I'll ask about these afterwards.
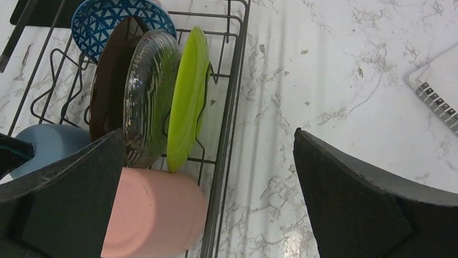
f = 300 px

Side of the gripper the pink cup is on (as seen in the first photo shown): left
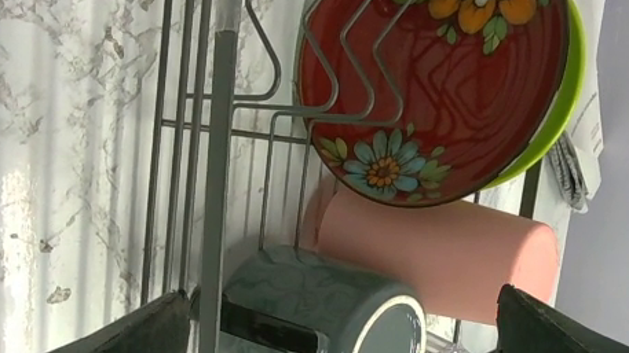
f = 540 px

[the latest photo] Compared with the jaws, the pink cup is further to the right in the image.
